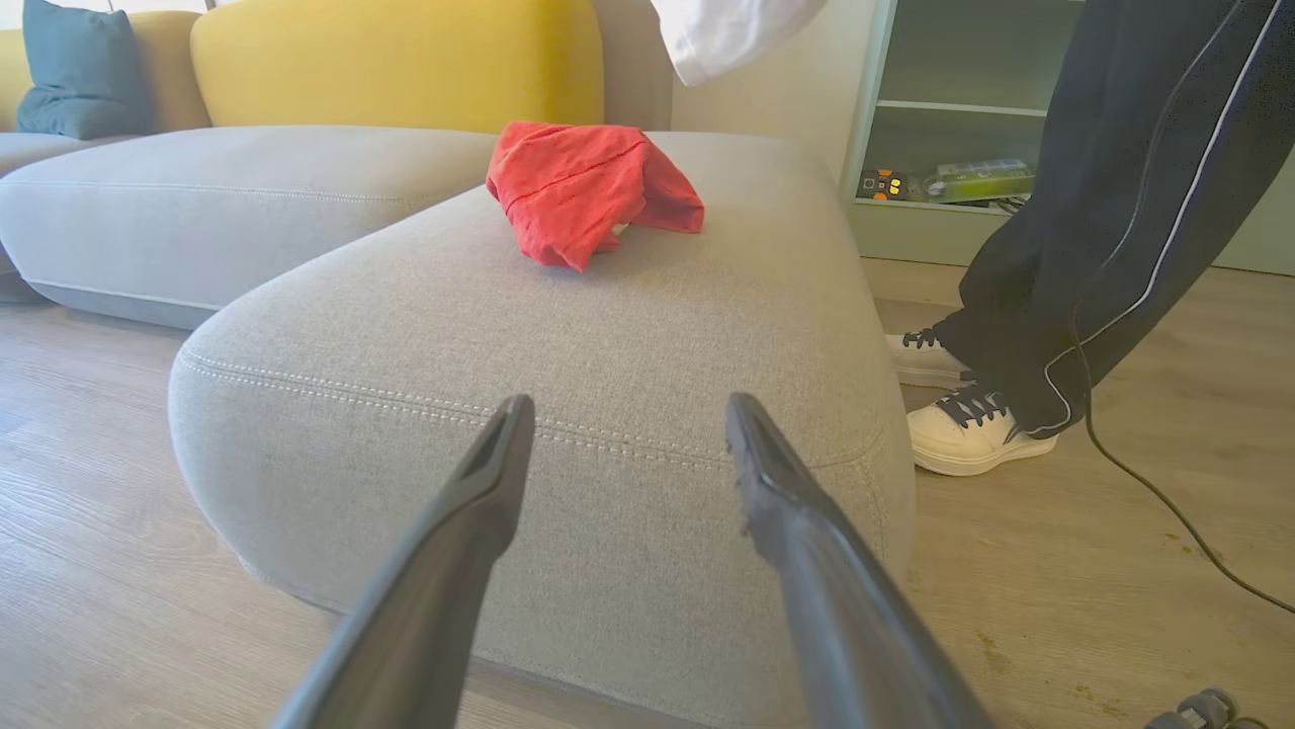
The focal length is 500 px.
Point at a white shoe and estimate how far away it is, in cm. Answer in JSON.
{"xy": [968, 438], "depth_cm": 72.1}
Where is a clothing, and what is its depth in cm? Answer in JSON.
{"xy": [578, 178], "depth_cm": 37.0}
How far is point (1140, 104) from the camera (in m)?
0.433
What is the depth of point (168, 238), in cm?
82.6
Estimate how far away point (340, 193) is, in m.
0.737
